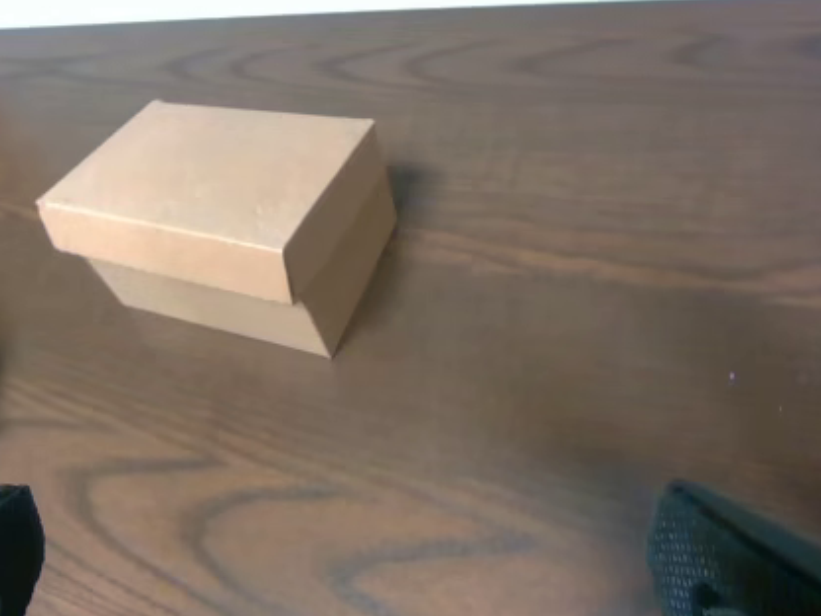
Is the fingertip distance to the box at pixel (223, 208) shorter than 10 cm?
no

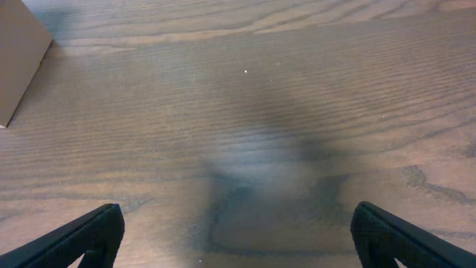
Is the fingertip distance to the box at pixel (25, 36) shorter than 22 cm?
no

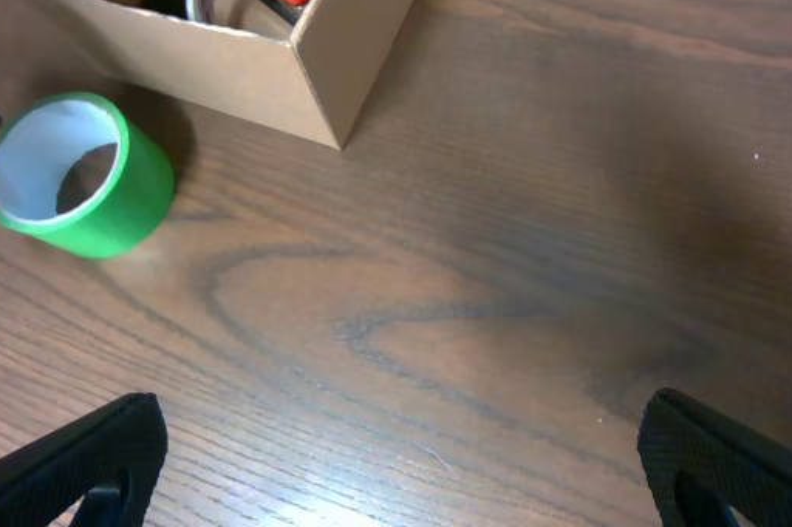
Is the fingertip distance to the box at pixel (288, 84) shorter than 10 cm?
no

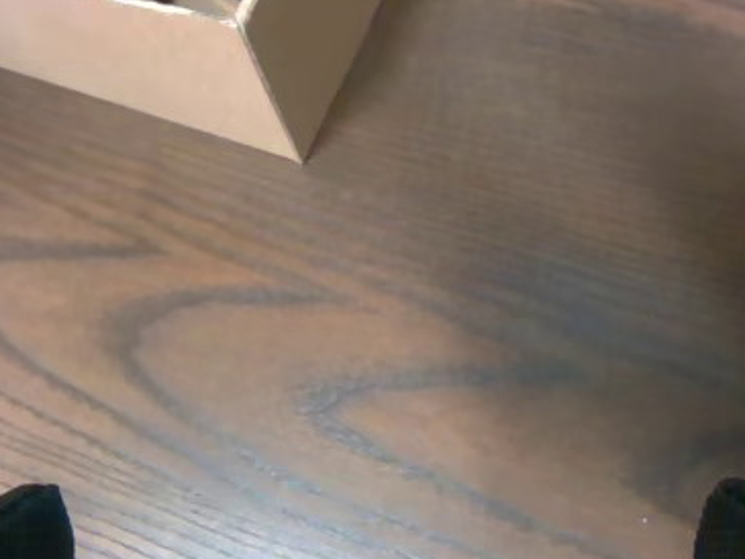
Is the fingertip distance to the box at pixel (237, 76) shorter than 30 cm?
yes

